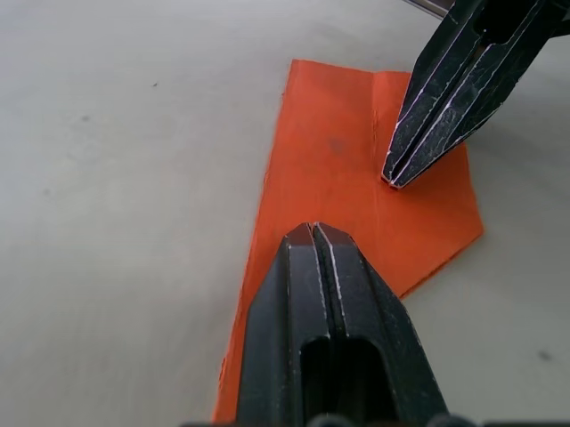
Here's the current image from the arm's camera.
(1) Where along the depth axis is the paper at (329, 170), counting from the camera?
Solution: About 12.0 centimetres from the camera.
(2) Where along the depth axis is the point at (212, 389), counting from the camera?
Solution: About 8.0 centimetres from the camera.
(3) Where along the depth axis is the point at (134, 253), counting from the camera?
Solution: About 10.0 centimetres from the camera.
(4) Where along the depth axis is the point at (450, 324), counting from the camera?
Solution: About 9.5 centimetres from the camera.
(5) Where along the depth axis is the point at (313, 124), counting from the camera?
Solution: About 13.3 centimetres from the camera.
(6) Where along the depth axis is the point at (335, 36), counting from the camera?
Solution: About 18.4 centimetres from the camera.
